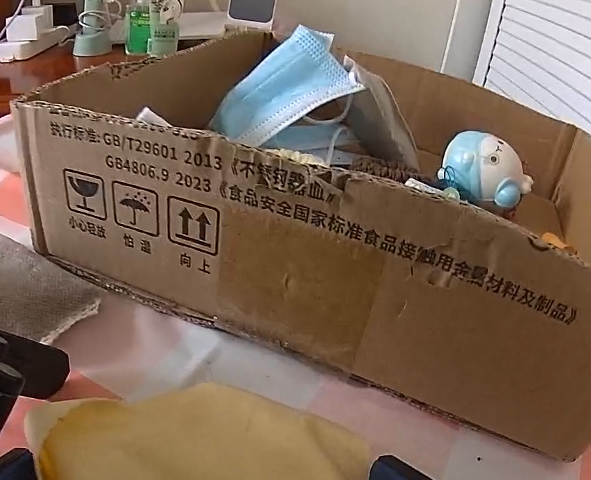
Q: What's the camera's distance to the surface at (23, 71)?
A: 65.6 cm
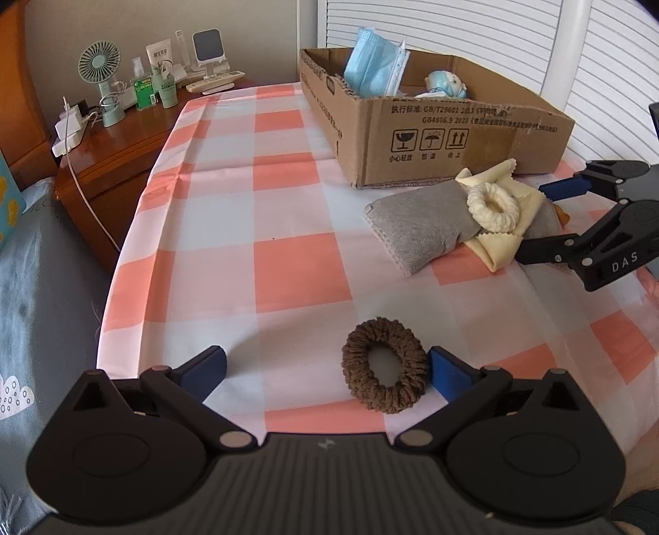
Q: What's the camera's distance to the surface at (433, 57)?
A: 35.8 cm
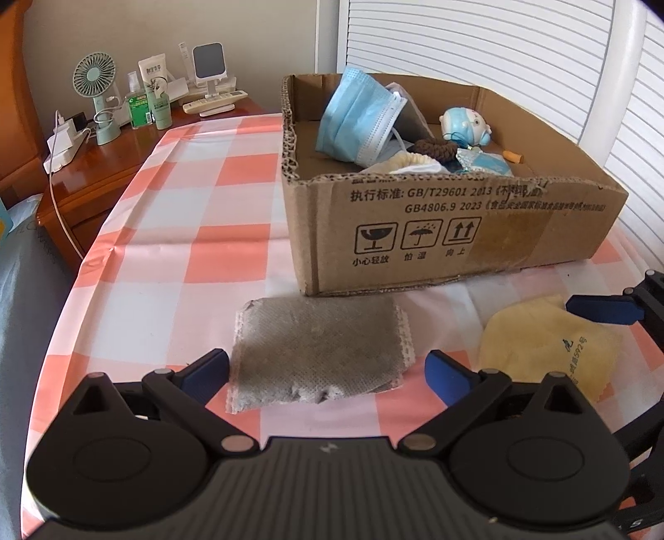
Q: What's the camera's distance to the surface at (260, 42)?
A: 67.3 cm
